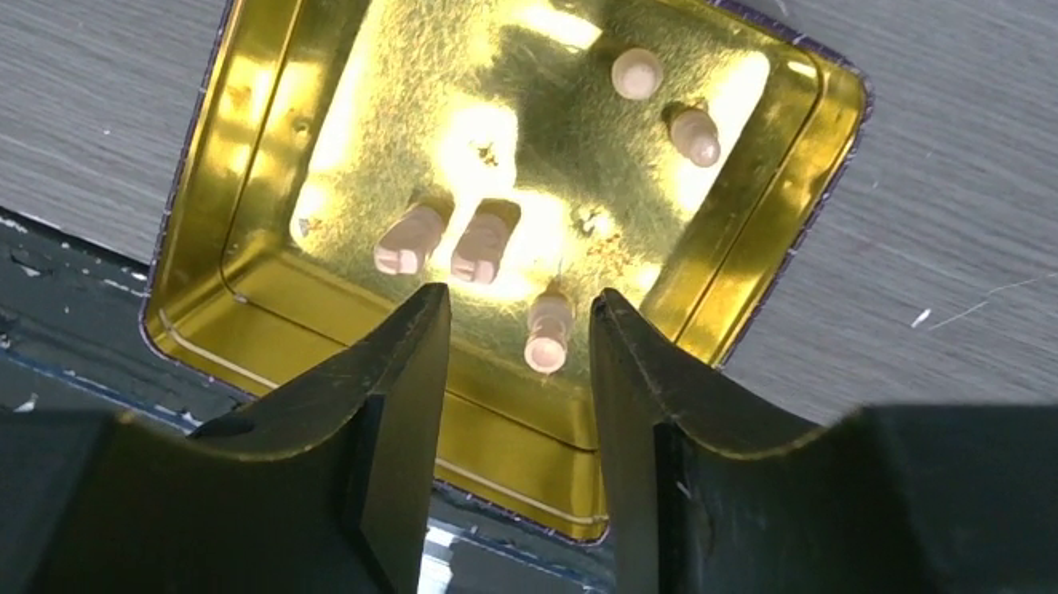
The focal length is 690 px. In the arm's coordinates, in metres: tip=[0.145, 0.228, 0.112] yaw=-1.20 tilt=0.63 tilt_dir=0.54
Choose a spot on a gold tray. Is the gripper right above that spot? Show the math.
Gold tray: pixel (435, 15)
Spot straight below the gripper: (554, 198)
Gap right in the picture ≈ -0.040 m
Gap up in the picture ≈ 0.063 m
Picture right, in the arm's axes = (cos(yaw), sin(yaw)) = (cos(-1.20), sin(-1.20)) = (0.362, -0.932)
Picture up, in the arm's axes = (-sin(yaw), cos(yaw)) = (0.932, 0.362)
Move = gap right × picture right + gap up × picture up = -0.040 × (0.362, -0.932) + 0.063 × (0.932, 0.362) = (0.044, 0.060) m
New position = tip + move = (0.145, 0.228) + (0.044, 0.060) = (0.189, 0.288) m
Distance to move = √(0.044² + 0.060²) = 0.074 m
Lined up (within 0.02 m)? 0.074 ≥ 0.02, so no
